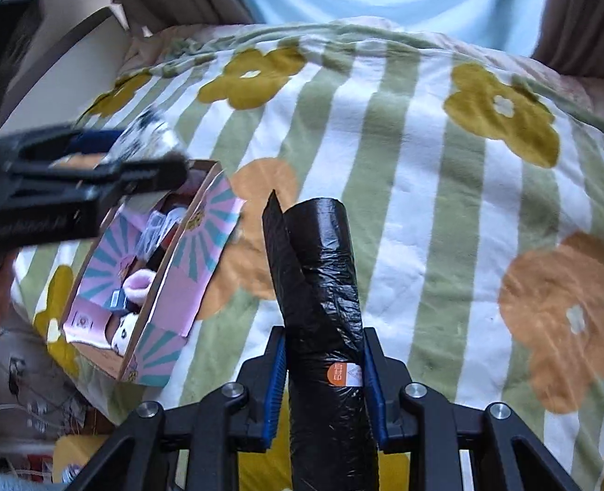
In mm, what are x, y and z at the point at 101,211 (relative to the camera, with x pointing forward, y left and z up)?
(94, 81, 15)

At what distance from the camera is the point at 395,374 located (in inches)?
3.30

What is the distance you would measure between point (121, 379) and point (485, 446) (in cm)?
34.9

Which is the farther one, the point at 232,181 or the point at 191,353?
the point at 232,181

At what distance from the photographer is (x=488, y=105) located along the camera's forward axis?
0.406 m

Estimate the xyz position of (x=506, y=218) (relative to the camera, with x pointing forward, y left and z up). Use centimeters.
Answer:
(34.7, -30.3, 4.6)

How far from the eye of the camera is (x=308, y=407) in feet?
0.305

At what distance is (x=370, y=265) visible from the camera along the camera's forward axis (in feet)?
1.229

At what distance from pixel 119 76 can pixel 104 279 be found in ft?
2.932

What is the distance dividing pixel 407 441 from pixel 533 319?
1.209 ft

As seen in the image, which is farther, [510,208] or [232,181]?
[232,181]

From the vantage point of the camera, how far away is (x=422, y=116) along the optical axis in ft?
1.372

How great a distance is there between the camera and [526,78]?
1.352 ft

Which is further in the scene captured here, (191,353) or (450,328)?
(191,353)

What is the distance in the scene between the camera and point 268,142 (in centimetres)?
50.0

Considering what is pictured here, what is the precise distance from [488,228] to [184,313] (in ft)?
1.476

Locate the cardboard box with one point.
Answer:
(154,272)

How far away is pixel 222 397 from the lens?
7.2 centimetres
